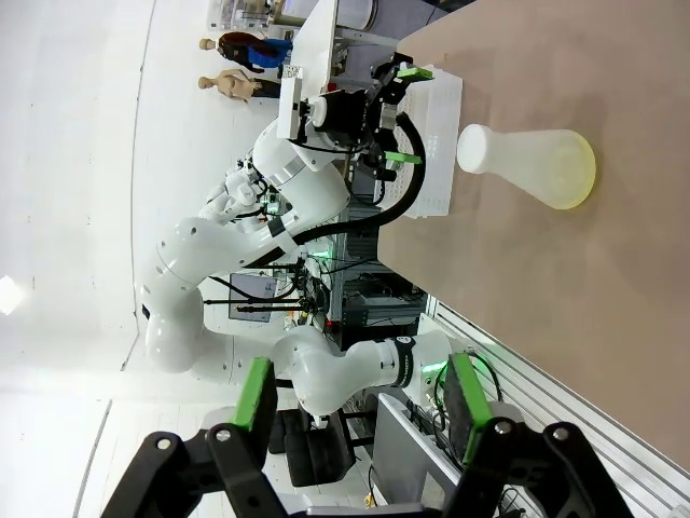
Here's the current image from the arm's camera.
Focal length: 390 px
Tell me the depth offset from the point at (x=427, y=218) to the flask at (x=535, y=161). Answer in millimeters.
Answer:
-425 millimeters
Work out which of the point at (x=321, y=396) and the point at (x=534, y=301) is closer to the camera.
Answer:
the point at (x=534, y=301)
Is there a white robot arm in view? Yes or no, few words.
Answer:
Yes, a white arm.
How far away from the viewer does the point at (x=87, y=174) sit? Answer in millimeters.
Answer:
3294 millimeters
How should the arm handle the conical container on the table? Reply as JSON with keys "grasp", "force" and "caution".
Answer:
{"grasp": "around the narrower upper body", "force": "gentle but firm", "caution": "keep it upright and move slowly in case it holds liquid"}
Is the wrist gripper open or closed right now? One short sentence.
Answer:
The gripper is open, with its green-tipped fingers spread apart.
